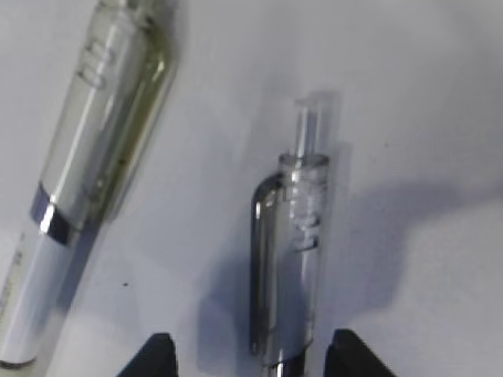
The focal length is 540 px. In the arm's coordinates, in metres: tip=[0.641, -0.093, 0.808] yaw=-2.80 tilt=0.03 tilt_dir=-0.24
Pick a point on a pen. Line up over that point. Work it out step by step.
Pen: pixel (289, 199)
Spot straight below the gripper: (248, 337)
Offset right in the image: about 0.009 m
Offset up in the image: about 0.033 m
Image right, in the arm's axes = (cos(yaw), sin(yaw)) = (cos(-2.80), sin(-2.80)) = (-0.942, -0.335)
Image up, in the arm's axes = (-sin(yaw), cos(yaw)) = (0.335, -0.942)
Move = offset right * image right + offset up * image up = 0.009 * (-0.942, -0.335) + 0.033 * (0.335, -0.942) = (0.003, -0.034) m
Target = tip + move = (0.641, -0.093) + (0.003, -0.034) = (0.644, -0.127) m
Length of the move = sqrt(0.003^2 + (-0.034)^2) = 0.034 m
Already lined up (within 0.02 m)? 0.034 >= 0.02, so no
